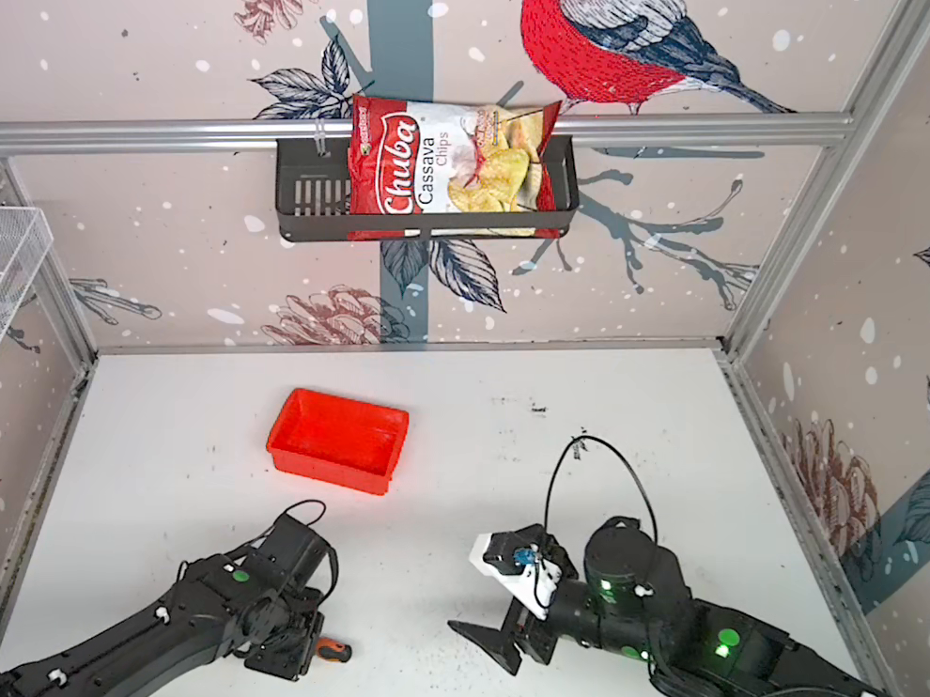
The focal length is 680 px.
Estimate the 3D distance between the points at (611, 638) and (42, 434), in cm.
96.1
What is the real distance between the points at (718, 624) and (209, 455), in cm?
76.7
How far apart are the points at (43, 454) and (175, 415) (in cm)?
23.6
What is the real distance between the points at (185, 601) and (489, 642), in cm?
28.1
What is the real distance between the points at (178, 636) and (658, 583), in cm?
38.1
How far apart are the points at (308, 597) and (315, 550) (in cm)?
10.4
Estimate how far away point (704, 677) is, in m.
0.535
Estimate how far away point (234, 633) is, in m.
0.595
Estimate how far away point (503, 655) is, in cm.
63.9
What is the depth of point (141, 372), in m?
1.259
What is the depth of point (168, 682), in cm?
54.2
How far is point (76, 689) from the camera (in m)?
0.467
